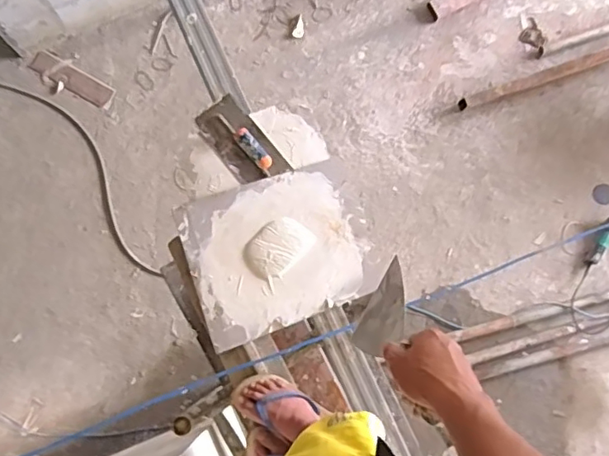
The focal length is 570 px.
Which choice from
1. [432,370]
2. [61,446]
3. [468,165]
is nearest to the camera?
[432,370]

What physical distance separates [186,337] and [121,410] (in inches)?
17.49

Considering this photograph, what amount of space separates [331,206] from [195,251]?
354 mm

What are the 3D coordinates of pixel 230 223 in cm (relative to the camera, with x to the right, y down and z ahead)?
(-18.2, -1.2, 140.1)

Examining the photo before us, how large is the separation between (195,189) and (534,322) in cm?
186.5

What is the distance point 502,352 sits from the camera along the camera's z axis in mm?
2609

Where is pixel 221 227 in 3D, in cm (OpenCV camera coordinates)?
(-20.5, -0.2, 140.2)

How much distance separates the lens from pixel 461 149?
9.377 feet

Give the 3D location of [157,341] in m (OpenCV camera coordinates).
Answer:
(-0.681, 0.526, 2.595)

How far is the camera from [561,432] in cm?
260.6

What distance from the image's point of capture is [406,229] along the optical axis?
2749 millimetres

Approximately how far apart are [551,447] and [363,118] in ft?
5.789

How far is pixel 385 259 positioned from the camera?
267.6cm

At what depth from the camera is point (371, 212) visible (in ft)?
9.318

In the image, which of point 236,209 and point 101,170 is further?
point 101,170

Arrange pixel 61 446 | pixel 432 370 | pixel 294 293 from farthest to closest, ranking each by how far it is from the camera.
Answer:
pixel 61 446 → pixel 294 293 → pixel 432 370

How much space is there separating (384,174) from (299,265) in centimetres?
154.0

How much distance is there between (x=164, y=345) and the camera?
259.0 centimetres

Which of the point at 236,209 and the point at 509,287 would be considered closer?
the point at 236,209

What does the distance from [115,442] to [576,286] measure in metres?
2.238

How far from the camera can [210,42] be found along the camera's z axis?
155.5cm

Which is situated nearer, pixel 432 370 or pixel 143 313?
pixel 432 370

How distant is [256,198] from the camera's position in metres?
1.419
